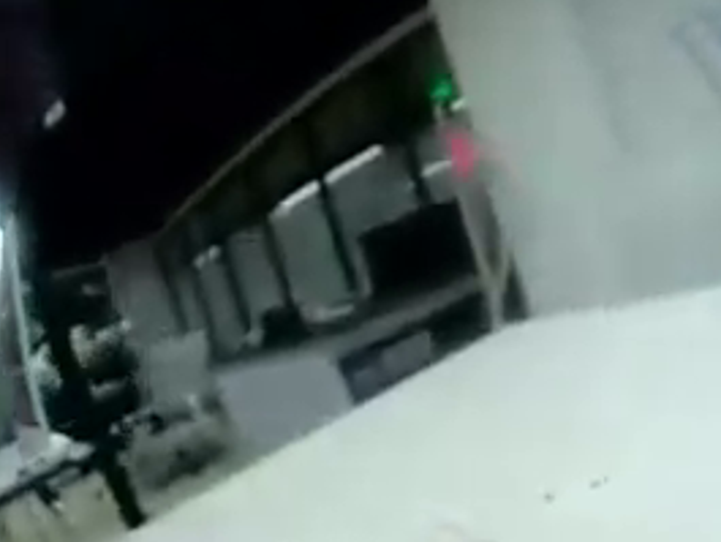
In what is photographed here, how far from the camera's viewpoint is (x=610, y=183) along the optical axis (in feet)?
7.460

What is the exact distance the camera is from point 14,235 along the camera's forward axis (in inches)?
22.56

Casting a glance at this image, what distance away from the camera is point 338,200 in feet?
12.821

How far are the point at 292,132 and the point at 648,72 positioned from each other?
8.543 feet

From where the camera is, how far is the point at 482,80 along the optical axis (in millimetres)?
2597

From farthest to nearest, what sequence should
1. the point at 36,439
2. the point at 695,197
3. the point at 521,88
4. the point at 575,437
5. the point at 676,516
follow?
the point at 521,88
the point at 695,197
the point at 36,439
the point at 575,437
the point at 676,516

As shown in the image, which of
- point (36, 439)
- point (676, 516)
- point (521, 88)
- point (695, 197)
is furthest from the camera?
point (521, 88)

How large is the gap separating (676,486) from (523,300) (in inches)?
94.31

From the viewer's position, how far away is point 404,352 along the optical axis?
235.4 centimetres

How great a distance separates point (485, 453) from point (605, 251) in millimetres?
2077

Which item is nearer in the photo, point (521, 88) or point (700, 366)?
point (700, 366)

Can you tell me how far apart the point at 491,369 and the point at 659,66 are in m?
1.897

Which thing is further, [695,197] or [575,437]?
[695,197]

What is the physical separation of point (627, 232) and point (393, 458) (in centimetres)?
202.7

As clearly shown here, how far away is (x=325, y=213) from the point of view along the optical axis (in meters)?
4.007

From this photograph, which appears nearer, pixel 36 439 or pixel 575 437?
pixel 575 437

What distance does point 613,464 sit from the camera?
1.232 feet

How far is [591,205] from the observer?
7.688 feet

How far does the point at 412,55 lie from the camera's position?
3333mm

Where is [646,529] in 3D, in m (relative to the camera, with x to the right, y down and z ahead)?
(0.158, 0.150, 0.277)

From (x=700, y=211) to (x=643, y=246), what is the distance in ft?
0.971

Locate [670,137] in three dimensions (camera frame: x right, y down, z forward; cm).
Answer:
(123.6, -57.5, 207.1)

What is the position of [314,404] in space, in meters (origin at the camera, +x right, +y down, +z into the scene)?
(-0.196, 0.524, 2.264)
